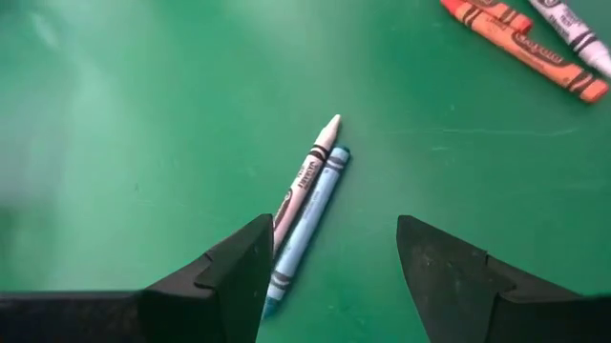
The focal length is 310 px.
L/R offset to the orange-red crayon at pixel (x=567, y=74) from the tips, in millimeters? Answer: Looks like 103 millimeters to the right.
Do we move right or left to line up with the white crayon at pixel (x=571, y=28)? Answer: Pretty sure it's right.
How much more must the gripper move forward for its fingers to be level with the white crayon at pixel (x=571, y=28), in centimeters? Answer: Approx. 6.0 centimeters.
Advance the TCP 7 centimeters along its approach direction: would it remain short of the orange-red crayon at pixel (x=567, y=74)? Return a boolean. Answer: False
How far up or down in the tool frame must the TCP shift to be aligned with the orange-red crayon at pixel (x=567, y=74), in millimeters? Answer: It's 51 millimeters up in the gripper's frame.
